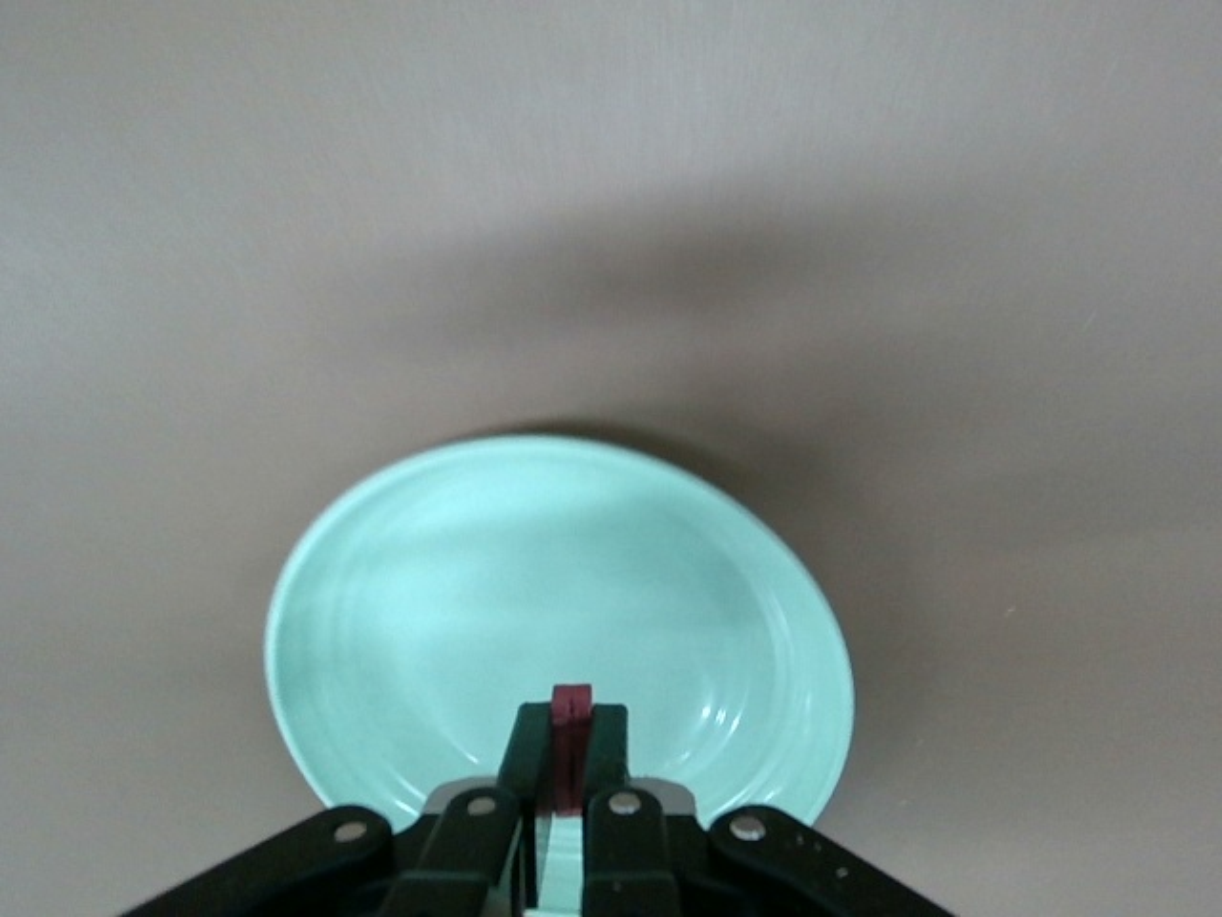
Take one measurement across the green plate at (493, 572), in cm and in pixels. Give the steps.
Actual size ≈ 18.5 cm
Edges: (267, 635), (836, 625)
Apparent size = √((836 - 267)² + (635 - 625)²) = 569 px
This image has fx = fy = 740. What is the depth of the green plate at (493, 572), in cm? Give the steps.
Distance from the camera = focal length · actual size / apparent size = 740 · 18.5 / 569 = 24.1 cm
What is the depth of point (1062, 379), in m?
0.22
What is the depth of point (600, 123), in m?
0.21
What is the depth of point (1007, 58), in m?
0.19
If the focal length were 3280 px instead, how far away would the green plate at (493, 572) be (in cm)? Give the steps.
Distance from the camera = focal length · actual size / apparent size = 3280 · 18.5 / 569 = 106.6 cm
